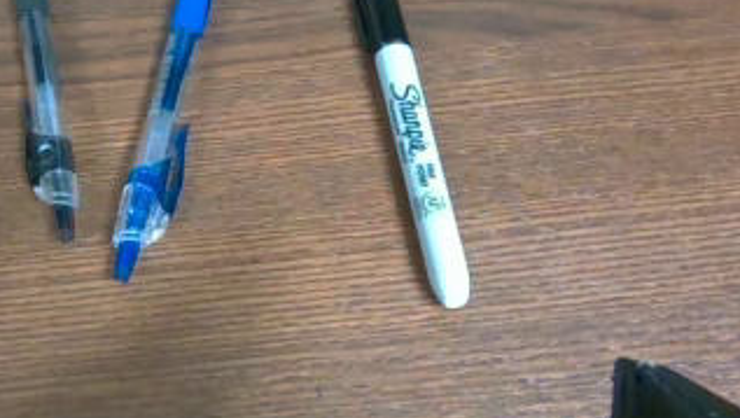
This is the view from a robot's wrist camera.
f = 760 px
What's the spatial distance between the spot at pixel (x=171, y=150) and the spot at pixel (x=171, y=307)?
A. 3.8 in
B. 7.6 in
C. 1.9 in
C
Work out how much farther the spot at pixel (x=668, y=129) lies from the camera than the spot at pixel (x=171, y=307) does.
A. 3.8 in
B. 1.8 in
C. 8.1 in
B
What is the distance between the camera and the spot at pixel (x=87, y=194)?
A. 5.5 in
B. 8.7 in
B
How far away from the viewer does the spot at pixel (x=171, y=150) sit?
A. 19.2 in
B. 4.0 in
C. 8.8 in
C
